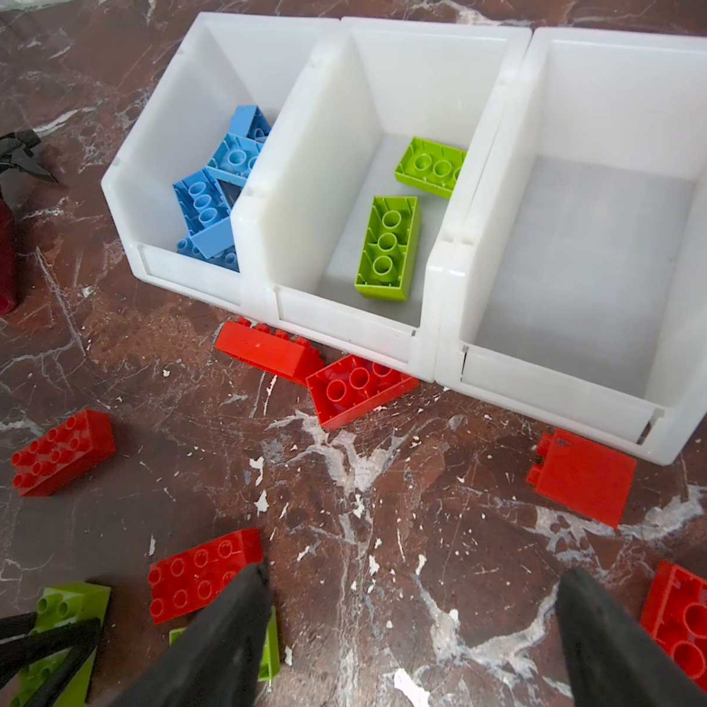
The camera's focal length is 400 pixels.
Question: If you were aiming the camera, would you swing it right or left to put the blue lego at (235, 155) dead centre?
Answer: left

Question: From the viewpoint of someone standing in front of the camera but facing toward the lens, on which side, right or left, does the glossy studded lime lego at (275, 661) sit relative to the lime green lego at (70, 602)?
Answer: left

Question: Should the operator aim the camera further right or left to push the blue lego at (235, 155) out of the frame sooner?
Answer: right

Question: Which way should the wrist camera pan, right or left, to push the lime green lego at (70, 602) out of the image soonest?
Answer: right

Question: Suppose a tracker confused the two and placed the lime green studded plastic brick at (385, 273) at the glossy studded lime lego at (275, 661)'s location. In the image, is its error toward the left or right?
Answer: left

